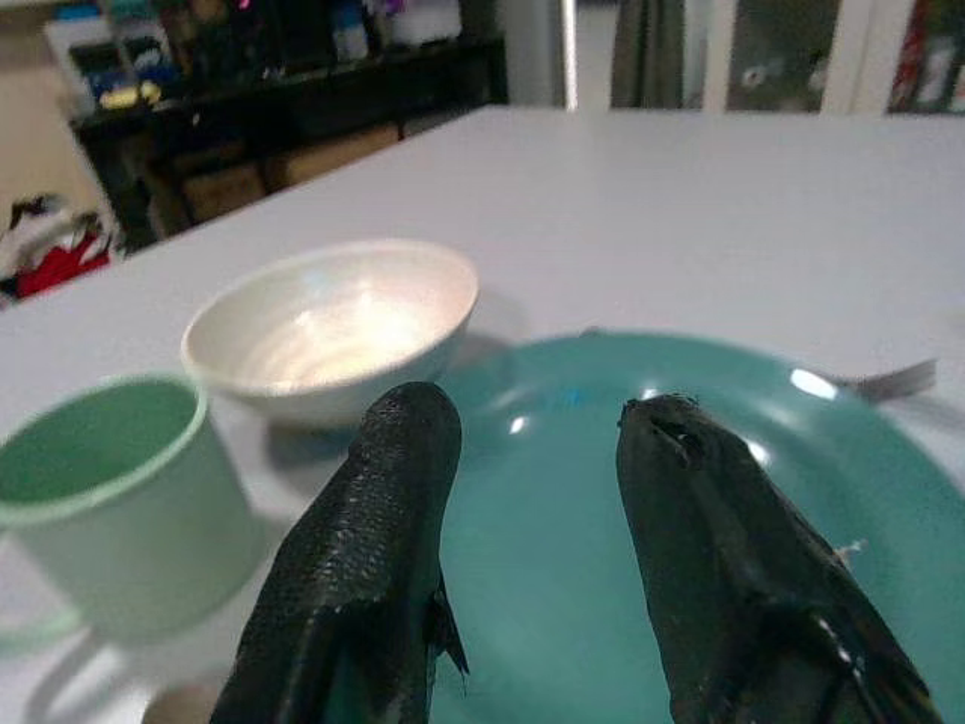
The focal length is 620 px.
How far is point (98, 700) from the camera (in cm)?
21.8
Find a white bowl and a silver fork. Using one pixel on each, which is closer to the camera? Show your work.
White bowl: at (343, 323), depth ≈ 37.3 cm
Silver fork: at (909, 380), depth ≈ 31.0 cm
Compare the depths: 31.0 < 37.3
Closer: silver fork
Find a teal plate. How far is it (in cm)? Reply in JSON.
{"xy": [545, 584], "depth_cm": 22.9}
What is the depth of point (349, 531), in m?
0.063
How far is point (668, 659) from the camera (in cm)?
7.9
